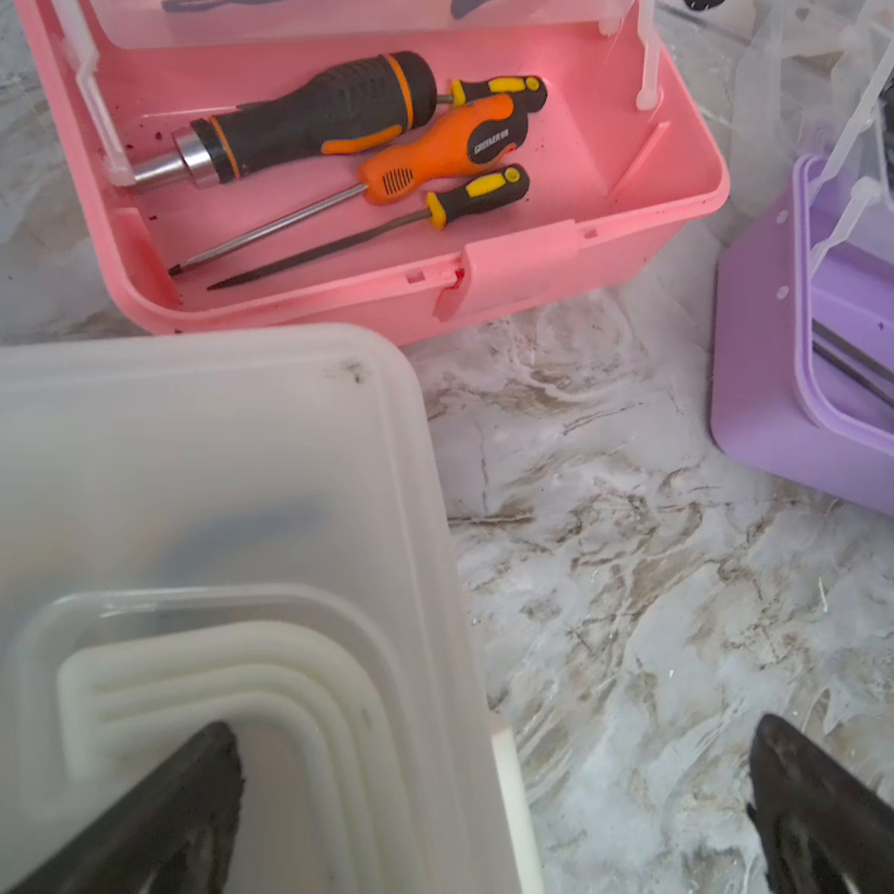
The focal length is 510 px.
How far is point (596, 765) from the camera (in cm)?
23.4
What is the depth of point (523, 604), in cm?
24.2
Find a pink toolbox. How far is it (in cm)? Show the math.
Pixel: (539, 236)
Edge pixels: (69, 160), (722, 160)
Size in the image = 722 - 69 = 653 px
Physical size: about 26.8 cm
Depth = focal length * physical size / size in the image = 510 * 26.8 / 653 = 20.9 cm
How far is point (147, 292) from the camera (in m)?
0.167
